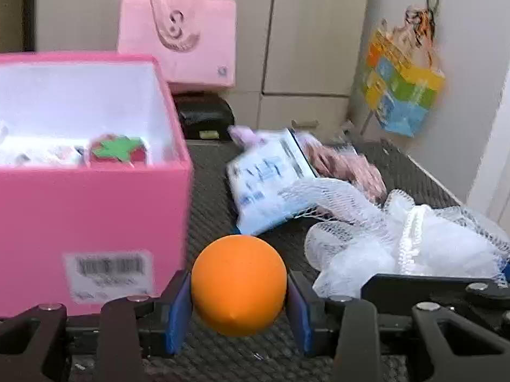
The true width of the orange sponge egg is 3 cm.
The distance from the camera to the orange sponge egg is 14 cm.
